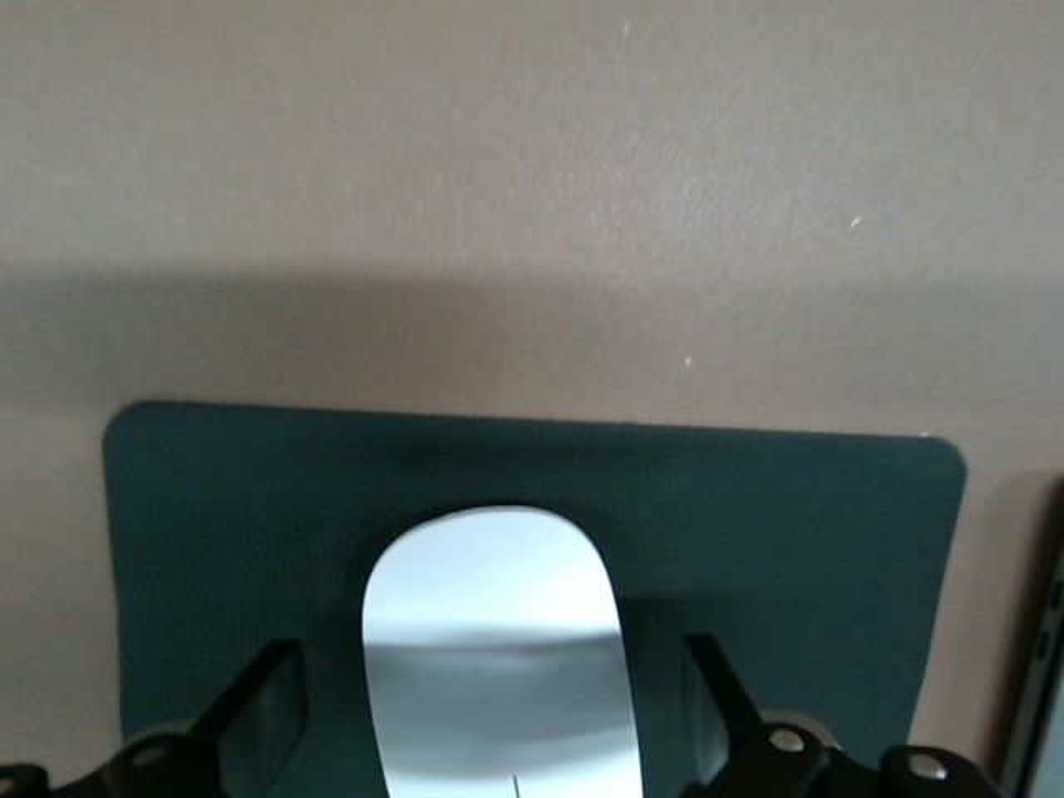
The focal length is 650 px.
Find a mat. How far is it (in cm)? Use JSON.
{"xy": [798, 532], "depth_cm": 16.1}
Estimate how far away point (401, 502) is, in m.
0.15
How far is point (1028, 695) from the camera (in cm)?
17.5
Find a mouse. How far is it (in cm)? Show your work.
Location: (499, 640)
Edge pixels: (366, 674), (623, 645)
Size in pixels = √((623 − 366)² + (674 − 645)²) = 259 px
Real size ≈ 5.9 cm
Depth = focal length × real size / size in pixels = 650 × 5.9 / 259 = 14.8 cm
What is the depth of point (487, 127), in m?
0.13
